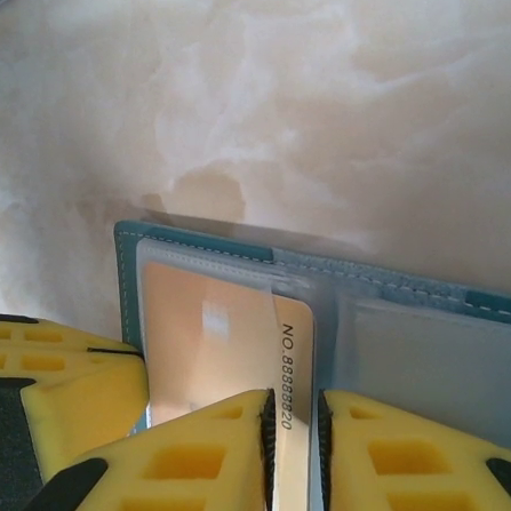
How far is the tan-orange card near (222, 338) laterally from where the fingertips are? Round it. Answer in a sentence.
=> The lateral shift required before the jaws line up with the tan-orange card near (222, 338) is 2 cm left.
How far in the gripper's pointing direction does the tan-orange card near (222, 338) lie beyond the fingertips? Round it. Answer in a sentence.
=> To be level with the tan-orange card near (222, 338), the gripper must still advance 2 cm.
